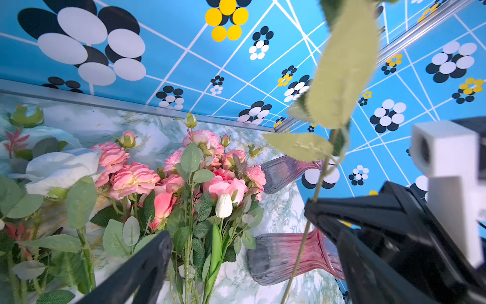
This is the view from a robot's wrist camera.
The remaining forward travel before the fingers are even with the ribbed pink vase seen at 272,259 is seventeen centimetres.
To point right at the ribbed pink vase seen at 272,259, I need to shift five centimetres to the right and thirty centimetres down.
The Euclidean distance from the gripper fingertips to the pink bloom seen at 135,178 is twenty-seven centimetres.
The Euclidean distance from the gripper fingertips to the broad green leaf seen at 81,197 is twenty-five centimetres.
